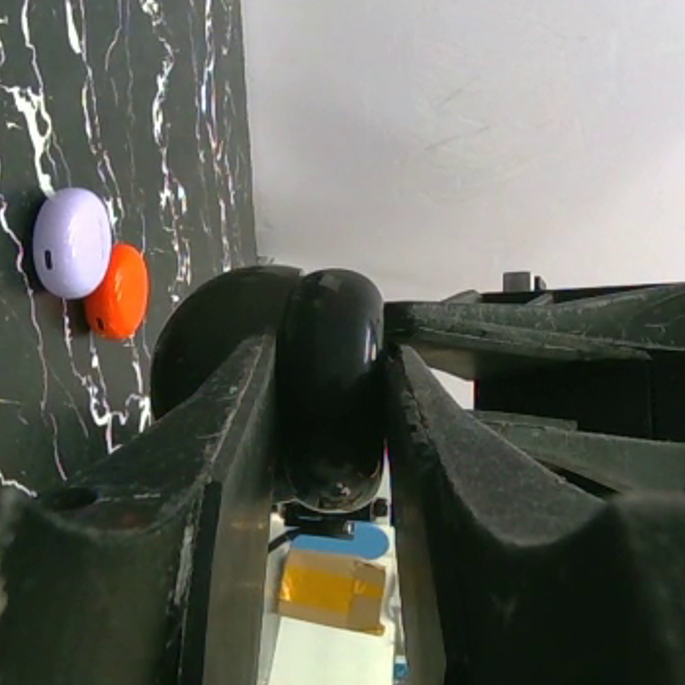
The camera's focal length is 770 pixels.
Okay so which is closer to the fingers, the orange-red round puck at pixel (116, 302) or the purple earbud at pixel (73, 222)? -> purple earbud
